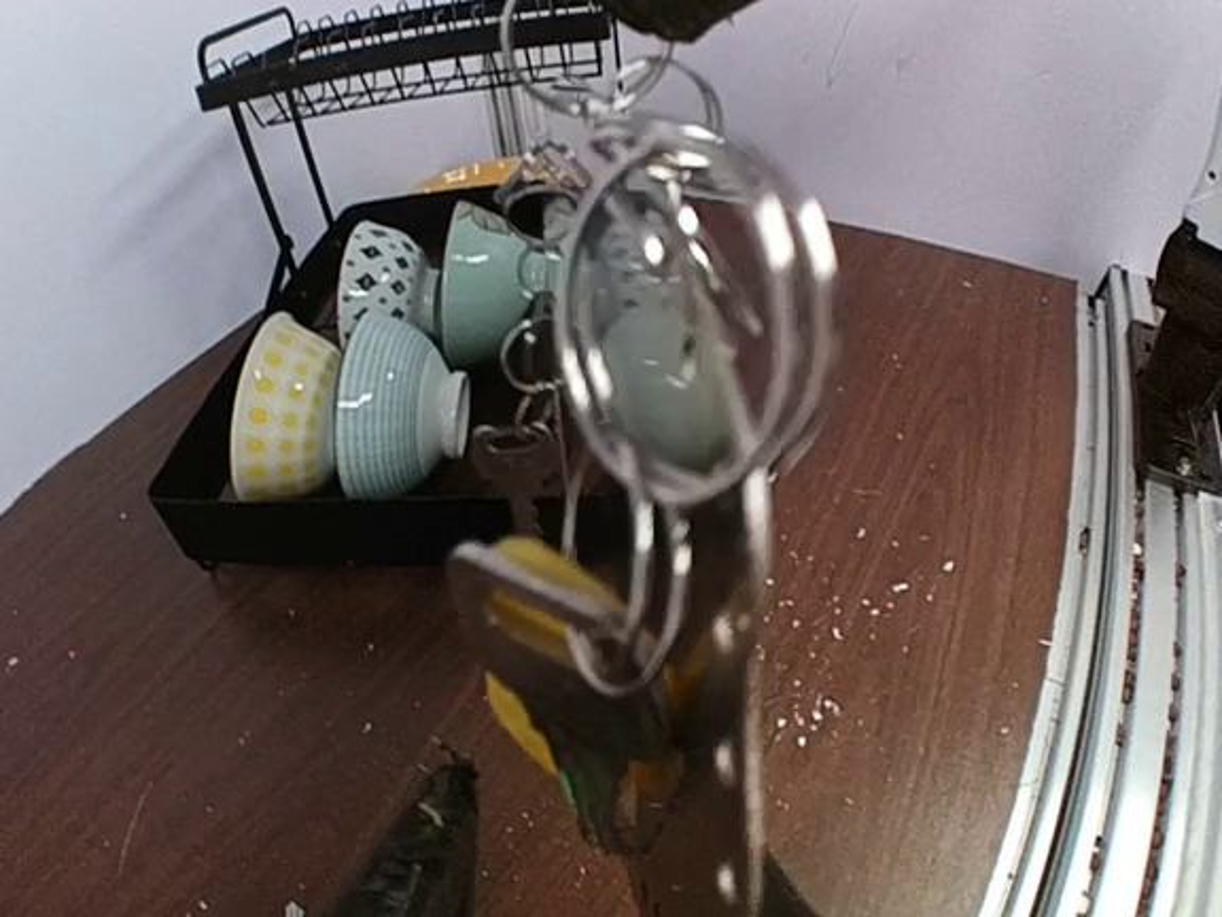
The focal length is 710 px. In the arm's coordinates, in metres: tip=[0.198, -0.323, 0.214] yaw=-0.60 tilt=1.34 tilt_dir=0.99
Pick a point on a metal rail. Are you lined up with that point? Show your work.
Metal rail: pixel (1138, 599)
Where the gripper would land if it went straight down: below the image
Gap right in the image ≈ 0.295 m
Gap up in the image ≈ 0.139 m
Image right, in the arm's axes = (cos(yaw), sin(yaw)) = (cos(-0.60), sin(-0.60)) = (0.825, -0.565)
Image up, in the arm's axes = (-sin(yaw), cos(yaw)) = (0.565, 0.825)
Move = gap right · image right + gap up · image up = 0.295 · (0.825, -0.565) + 0.139 · (0.565, 0.825) = (0.322, -0.052) m
Target = tip + move = (0.198, -0.323) + (0.322, -0.052) = (0.520, -0.375) m
Length of the move = √(0.322² + (-0.052)²) = 0.326 m
Lined up (within 0.02 m)? 0.326 ≥ 0.02, so no
